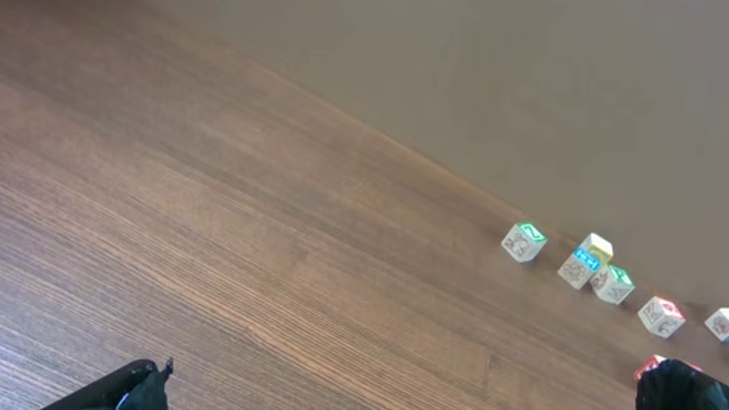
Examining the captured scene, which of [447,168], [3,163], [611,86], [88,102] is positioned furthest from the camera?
[447,168]

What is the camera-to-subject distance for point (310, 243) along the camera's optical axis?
0.400 meters

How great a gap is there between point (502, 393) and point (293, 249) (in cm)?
18.7

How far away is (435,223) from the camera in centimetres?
50.7

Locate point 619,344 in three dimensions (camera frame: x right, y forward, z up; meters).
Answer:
(0.251, 0.466, -0.138)

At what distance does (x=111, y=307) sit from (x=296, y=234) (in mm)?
149

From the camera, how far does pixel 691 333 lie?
0.550 metres

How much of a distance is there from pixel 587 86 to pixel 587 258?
19.4 cm

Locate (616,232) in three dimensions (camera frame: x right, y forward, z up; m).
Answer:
(0.319, 0.603, -0.035)

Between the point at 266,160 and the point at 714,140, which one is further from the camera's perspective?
the point at 714,140

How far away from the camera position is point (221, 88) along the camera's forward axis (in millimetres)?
546

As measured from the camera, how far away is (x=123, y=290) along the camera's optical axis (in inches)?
11.68

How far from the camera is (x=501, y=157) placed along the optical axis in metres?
0.607

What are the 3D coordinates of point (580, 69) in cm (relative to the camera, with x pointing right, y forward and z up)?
(24.3, 53.8, 15.2)

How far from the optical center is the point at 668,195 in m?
0.566

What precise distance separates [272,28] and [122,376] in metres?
0.593

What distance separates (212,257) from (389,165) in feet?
0.877

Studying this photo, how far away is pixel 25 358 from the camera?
9.70 inches

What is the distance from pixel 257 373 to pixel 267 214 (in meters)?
0.149

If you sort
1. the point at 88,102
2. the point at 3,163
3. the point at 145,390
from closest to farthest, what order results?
1. the point at 145,390
2. the point at 3,163
3. the point at 88,102

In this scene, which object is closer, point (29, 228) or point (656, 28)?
point (29, 228)

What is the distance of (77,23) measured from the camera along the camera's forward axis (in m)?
0.527

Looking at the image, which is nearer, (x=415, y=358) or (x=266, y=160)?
(x=415, y=358)
